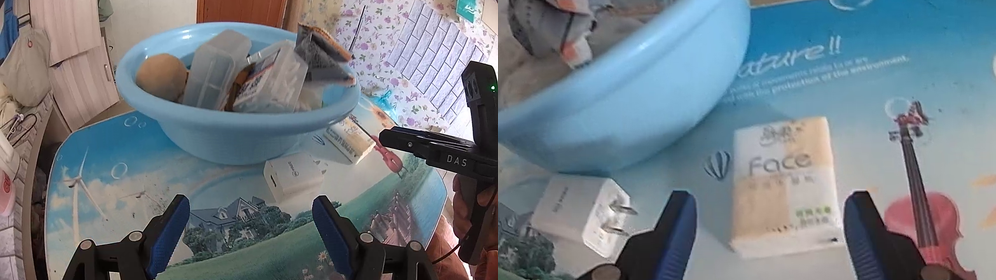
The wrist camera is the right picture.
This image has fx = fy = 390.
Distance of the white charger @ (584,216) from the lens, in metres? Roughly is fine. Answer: 0.17 m
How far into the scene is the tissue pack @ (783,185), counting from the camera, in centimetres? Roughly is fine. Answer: 16 cm
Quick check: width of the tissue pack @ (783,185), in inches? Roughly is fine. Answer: 2 in
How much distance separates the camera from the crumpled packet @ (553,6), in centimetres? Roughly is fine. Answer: 13 cm
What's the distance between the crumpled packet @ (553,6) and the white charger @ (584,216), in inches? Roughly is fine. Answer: 4 in
